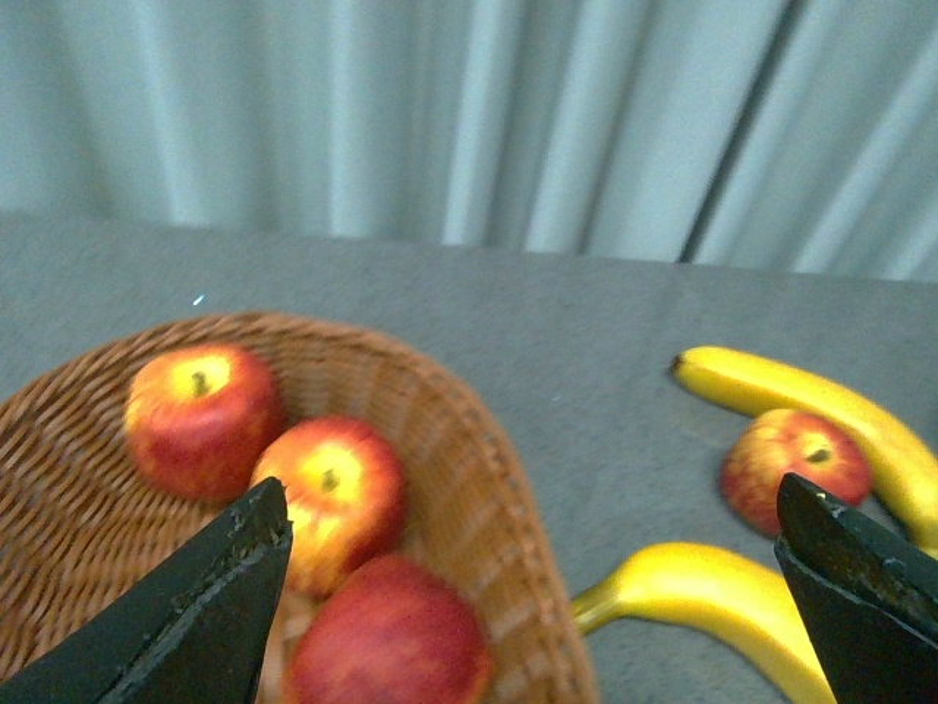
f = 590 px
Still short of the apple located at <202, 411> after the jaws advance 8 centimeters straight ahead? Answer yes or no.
yes

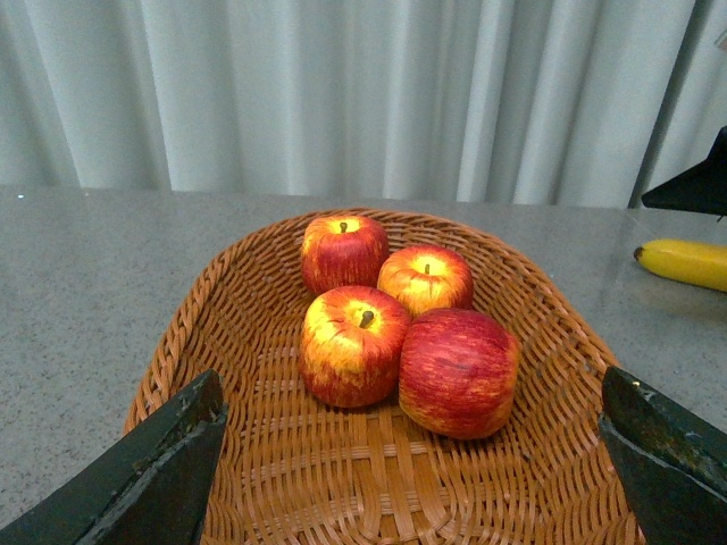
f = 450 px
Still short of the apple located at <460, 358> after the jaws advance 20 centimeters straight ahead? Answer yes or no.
no

